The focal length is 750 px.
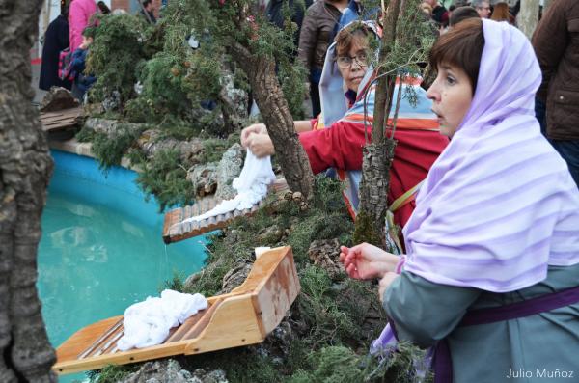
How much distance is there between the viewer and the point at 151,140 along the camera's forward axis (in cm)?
798

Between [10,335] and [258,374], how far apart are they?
1400 millimetres

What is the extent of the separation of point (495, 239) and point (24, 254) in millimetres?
1136

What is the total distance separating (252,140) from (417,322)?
2.47 meters

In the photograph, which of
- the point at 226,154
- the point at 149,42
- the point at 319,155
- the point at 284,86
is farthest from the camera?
the point at 149,42

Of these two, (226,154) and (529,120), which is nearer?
(529,120)

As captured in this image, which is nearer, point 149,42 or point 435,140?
point 435,140

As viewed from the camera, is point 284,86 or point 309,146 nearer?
point 309,146

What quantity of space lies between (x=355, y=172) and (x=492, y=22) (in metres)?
1.92

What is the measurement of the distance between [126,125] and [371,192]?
17.9 ft

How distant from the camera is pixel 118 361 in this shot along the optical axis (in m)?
2.85

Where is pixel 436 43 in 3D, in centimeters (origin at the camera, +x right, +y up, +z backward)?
(43, 43, -216)

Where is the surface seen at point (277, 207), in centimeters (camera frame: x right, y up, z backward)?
(-7, -10, -450)

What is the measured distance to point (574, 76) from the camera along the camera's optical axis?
4.64 metres

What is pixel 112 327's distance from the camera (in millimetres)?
3209

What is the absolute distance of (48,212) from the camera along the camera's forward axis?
8.60 metres

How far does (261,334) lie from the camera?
273 cm

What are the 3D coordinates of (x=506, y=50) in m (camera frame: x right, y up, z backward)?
(0.59, 0.39, -2.05)

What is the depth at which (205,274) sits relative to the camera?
3.95 meters

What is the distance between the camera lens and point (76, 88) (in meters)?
10.3

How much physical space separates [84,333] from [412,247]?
1.72 m

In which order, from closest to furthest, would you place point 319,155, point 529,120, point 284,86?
1. point 529,120
2. point 319,155
3. point 284,86

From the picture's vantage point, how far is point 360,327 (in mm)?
3412
